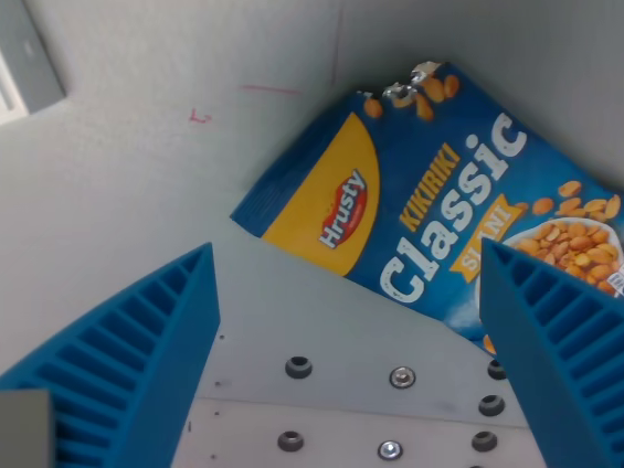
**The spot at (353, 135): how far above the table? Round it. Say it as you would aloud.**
Three centimetres.

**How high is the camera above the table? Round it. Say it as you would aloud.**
Thirty-eight centimetres.

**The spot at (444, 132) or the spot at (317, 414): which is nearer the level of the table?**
The spot at (317, 414).

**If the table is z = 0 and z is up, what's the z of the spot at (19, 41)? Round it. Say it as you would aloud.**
Two centimetres.

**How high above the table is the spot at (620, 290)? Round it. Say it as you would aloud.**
Three centimetres.

